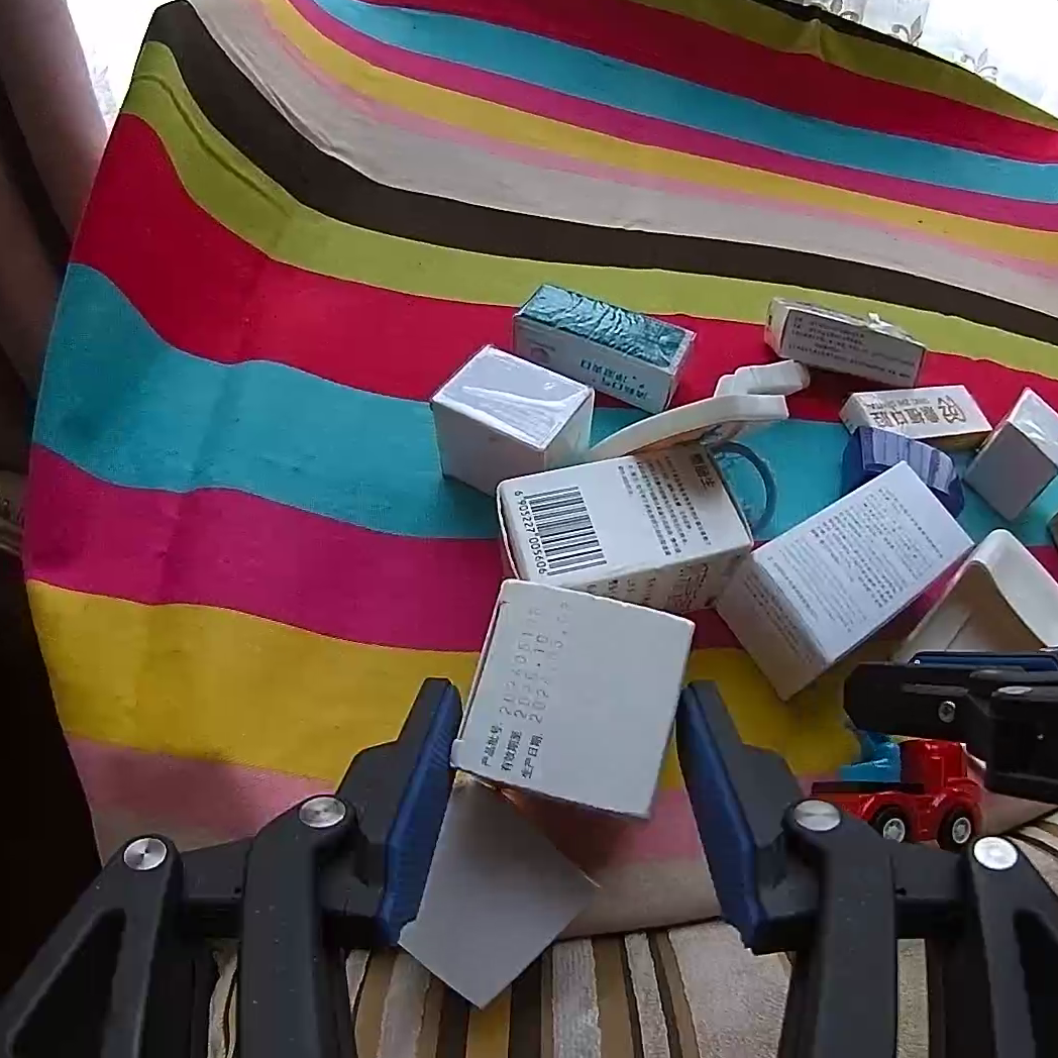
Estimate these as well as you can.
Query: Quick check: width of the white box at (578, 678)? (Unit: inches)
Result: Maybe 1.5 inches.
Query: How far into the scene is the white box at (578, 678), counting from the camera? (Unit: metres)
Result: 0.112 metres or so.
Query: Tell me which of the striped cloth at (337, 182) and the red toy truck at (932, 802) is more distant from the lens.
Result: My answer is the striped cloth.
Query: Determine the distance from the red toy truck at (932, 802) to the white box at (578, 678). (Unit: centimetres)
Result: About 11.3 centimetres apart.
